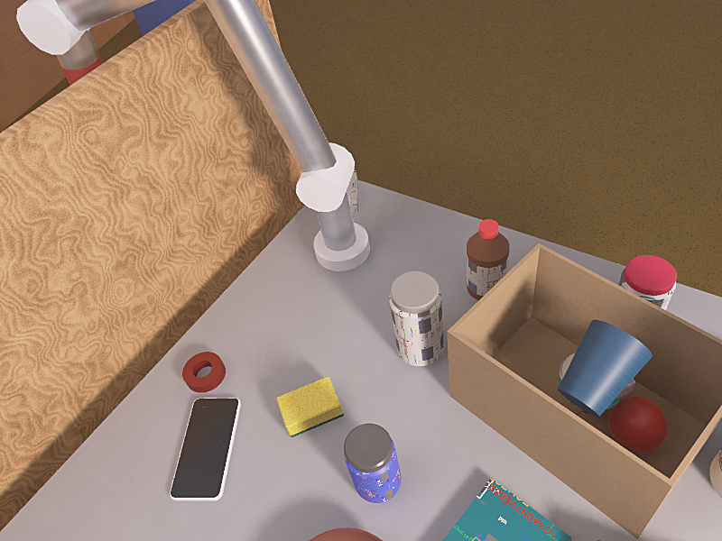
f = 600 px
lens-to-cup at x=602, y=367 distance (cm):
71
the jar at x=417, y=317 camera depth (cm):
85
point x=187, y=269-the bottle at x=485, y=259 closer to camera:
bottle at x=485, y=259
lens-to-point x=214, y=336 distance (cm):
104
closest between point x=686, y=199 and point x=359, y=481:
point x=359, y=481
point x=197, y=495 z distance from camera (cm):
85
